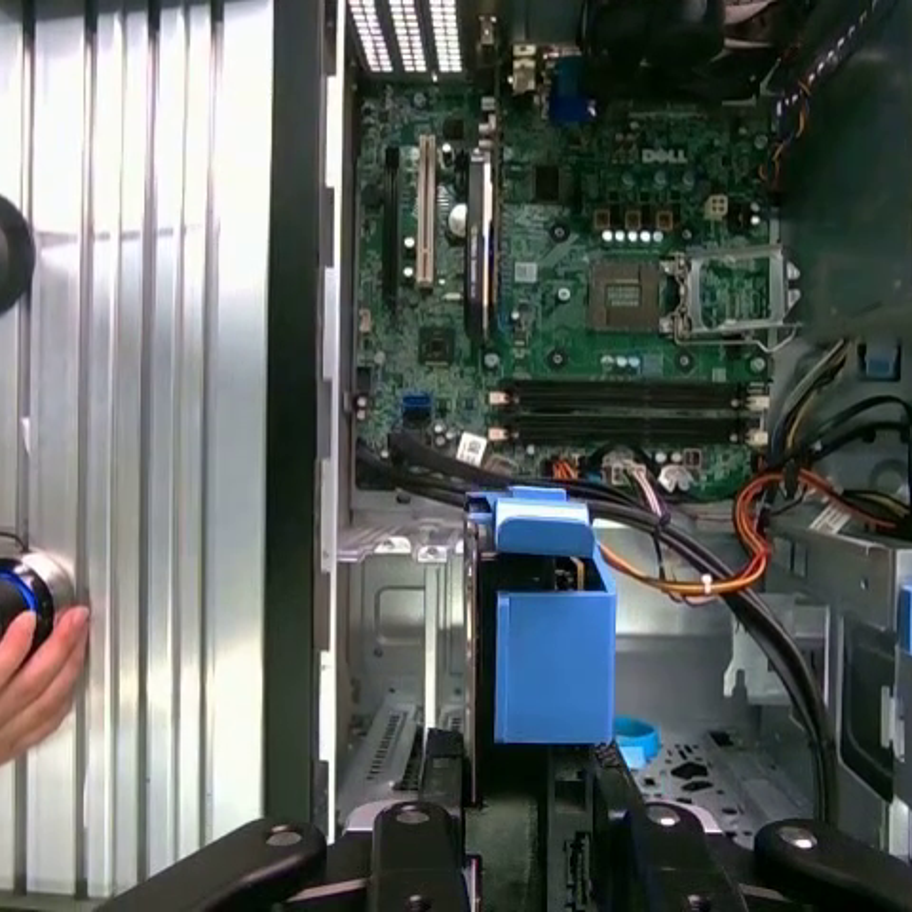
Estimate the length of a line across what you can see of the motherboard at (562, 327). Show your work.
Actual span ≈ 20.5 cm
Edge pixels: (553, 463), (578, 118)
Apparent span = √((578 - 553)² + (463 - 118)²) = 346 px
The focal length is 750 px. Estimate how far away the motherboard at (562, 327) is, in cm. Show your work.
Depth = focal length · actual span / apparent span = 750 · 20.5 / 346 = 44.4 cm
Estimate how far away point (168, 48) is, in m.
0.465
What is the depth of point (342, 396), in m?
0.419
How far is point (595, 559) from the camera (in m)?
0.133
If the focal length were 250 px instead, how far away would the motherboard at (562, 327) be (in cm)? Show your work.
Depth = focal length · actual span / apparent span = 250 · 20.5 / 346 = 14.8 cm
